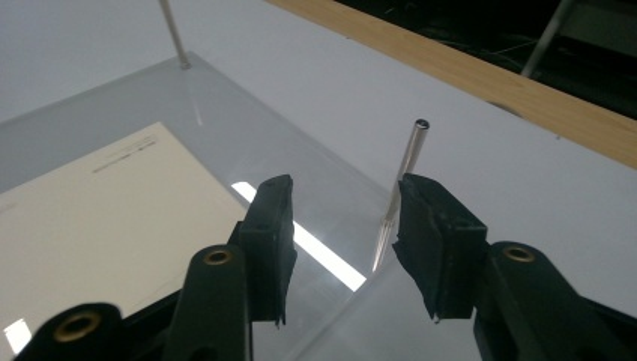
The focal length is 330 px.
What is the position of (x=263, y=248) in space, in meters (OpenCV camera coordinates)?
(-0.012, 0.015, 0.071)

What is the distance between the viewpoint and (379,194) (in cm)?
19.7

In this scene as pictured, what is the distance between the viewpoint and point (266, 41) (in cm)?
31.5

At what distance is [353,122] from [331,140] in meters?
0.026

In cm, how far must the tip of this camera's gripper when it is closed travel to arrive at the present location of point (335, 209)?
7.8

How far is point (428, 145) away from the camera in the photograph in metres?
0.227

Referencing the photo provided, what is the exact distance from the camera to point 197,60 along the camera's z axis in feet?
0.947

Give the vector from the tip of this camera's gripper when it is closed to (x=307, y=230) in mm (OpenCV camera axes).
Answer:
(-15, 21, 67)

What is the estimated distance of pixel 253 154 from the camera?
0.710 feet

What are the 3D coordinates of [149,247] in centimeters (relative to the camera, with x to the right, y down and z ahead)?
(-8.8, 3.5, 17.0)

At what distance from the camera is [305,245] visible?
0.173 meters

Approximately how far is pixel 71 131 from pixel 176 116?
0.230 ft

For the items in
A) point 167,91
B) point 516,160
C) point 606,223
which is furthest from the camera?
point 167,91

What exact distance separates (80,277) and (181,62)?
7.65 inches

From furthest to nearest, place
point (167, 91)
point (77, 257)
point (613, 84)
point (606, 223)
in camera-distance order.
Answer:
1. point (613, 84)
2. point (167, 91)
3. point (606, 223)
4. point (77, 257)

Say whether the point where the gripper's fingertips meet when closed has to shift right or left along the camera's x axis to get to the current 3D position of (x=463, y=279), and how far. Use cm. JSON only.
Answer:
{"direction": "right", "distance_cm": 2.3}

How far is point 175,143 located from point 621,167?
0.986 ft

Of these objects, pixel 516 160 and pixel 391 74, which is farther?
pixel 391 74

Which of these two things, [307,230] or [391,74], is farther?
[391,74]

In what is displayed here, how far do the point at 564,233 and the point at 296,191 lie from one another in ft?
0.502

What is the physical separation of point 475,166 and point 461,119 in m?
0.048

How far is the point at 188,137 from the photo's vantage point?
22.5 centimetres

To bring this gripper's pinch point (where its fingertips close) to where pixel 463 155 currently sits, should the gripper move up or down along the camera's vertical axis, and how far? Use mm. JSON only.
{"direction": "up", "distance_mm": 23}

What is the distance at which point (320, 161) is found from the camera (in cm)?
21.4

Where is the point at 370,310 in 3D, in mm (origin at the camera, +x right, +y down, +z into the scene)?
(24, 61, 152)

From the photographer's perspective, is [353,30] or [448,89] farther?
[353,30]

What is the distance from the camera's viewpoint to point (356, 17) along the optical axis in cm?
40.1
